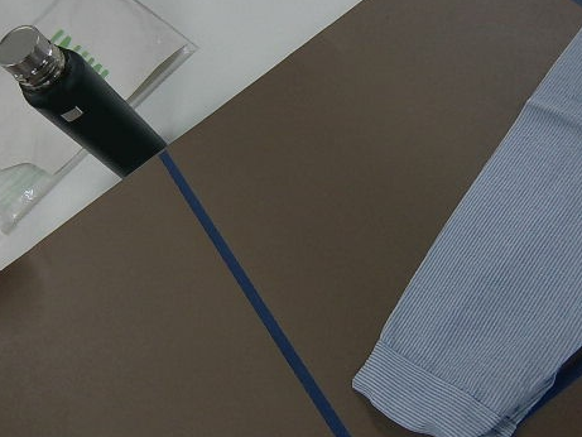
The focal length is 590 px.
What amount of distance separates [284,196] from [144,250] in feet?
0.48

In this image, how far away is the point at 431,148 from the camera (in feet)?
1.70

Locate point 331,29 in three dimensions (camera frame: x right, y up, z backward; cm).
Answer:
(4.2, 19.6, -60.9)

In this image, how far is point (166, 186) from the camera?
593 mm

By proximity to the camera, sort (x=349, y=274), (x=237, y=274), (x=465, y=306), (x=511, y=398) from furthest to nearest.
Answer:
1. (x=237, y=274)
2. (x=349, y=274)
3. (x=465, y=306)
4. (x=511, y=398)

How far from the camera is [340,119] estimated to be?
56.1 cm

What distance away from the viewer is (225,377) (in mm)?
492

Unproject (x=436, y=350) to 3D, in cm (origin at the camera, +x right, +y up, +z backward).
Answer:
(11.1, -10.1, -44.4)

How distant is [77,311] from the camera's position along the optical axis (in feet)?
1.86

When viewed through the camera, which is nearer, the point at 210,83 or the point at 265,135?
the point at 265,135

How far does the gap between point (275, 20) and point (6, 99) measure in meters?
0.42

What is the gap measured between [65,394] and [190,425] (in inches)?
5.09

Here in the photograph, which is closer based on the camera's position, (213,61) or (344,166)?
(344,166)

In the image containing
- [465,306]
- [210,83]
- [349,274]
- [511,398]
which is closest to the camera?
[511,398]

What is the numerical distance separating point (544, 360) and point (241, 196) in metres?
0.30

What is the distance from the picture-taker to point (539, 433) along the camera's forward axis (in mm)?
400

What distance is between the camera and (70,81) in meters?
0.58

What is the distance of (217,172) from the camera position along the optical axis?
1.906 feet

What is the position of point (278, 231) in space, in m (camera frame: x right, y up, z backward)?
(-0.011, -0.012, -0.532)

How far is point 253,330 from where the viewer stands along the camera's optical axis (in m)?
0.50

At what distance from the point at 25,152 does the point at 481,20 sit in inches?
24.25

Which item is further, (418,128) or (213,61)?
(213,61)

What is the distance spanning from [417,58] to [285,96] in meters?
0.13
